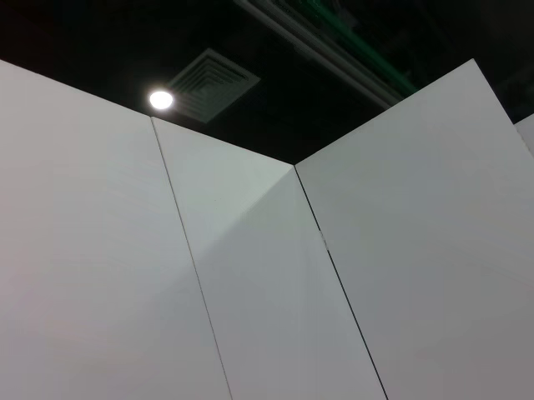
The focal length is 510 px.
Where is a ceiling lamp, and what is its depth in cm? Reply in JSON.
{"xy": [160, 99], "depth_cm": 304.9}
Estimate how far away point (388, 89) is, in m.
3.94
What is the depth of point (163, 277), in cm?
59.5
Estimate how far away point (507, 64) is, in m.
3.93
